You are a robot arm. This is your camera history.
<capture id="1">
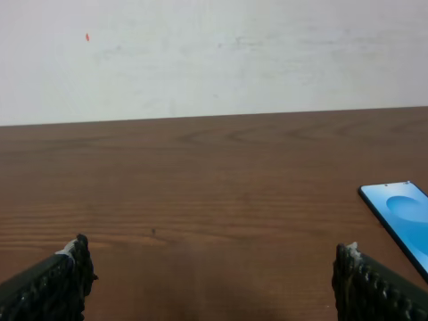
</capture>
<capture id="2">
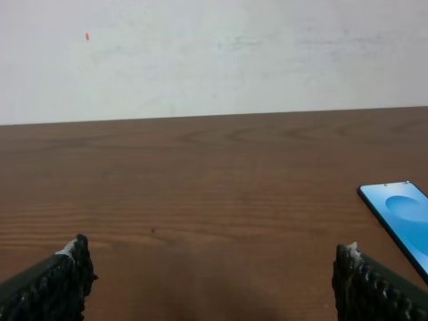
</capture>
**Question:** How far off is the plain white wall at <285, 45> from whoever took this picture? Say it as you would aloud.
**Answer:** Fifty-five centimetres

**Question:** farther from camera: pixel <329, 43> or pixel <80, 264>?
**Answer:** Pixel <329, 43>

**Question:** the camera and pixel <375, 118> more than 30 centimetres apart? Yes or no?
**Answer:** Yes

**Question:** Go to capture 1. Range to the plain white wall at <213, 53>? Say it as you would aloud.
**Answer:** Fifty-five centimetres

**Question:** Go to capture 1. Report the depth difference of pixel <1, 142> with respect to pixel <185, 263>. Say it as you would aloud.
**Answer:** Twenty-five centimetres

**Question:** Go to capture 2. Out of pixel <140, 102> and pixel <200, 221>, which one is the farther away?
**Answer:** Pixel <140, 102>

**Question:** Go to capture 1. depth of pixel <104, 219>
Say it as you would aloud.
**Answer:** Thirty-five centimetres

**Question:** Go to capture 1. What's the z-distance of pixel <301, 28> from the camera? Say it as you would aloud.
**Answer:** Fifty-three centimetres

